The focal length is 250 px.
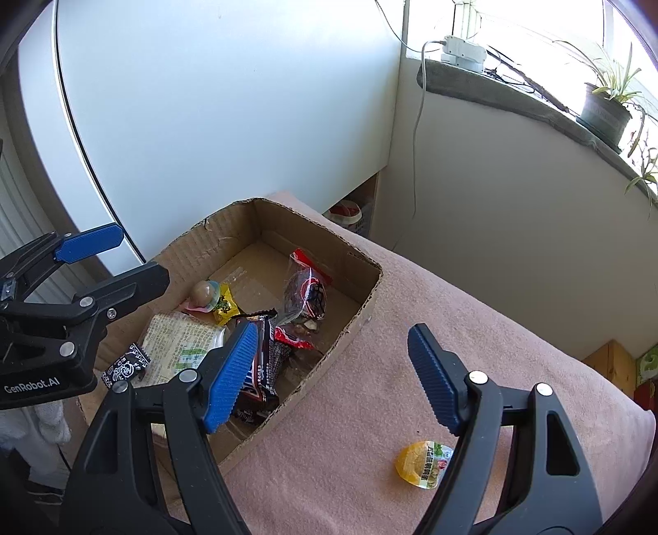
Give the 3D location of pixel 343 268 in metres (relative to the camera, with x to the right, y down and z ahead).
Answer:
(0.012, 0.008, 0.221)

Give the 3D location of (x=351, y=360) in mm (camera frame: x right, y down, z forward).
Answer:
(19, 85, 201)

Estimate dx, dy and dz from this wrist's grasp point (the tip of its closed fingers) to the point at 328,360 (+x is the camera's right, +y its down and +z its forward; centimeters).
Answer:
(-0.2, 3.0, 2.7)

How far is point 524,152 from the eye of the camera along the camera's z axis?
0.388 m

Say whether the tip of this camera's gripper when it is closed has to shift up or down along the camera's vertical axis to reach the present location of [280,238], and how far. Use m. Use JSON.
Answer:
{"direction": "up", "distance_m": 0.058}

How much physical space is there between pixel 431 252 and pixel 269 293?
59.5 centimetres

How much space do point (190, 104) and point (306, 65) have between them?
0.182 m

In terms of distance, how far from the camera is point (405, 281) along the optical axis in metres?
0.251

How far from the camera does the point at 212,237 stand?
0.239m

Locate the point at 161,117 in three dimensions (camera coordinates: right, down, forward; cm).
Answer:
(-16.4, -13.8, 17.9)

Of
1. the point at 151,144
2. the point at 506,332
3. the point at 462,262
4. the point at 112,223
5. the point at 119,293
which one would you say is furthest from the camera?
the point at 462,262

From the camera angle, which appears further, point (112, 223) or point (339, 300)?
point (339, 300)

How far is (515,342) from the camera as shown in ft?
0.654

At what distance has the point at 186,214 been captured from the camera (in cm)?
26.5

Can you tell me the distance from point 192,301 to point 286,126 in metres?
0.265

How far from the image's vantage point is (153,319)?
0.181 m

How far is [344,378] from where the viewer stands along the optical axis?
19.0 cm

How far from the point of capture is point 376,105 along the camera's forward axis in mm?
475

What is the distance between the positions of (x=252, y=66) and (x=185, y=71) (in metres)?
0.087

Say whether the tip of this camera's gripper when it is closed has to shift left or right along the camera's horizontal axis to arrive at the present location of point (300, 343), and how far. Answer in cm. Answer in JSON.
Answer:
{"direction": "left", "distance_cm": 2.3}

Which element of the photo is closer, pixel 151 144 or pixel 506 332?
pixel 151 144

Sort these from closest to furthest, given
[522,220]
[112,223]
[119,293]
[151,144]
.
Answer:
[119,293], [112,223], [151,144], [522,220]

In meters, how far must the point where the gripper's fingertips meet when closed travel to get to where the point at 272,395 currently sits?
0.069

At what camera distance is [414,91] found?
47.5 centimetres

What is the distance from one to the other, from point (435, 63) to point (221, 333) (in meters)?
0.624

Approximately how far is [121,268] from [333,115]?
39.3 centimetres

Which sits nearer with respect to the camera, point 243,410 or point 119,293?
point 119,293
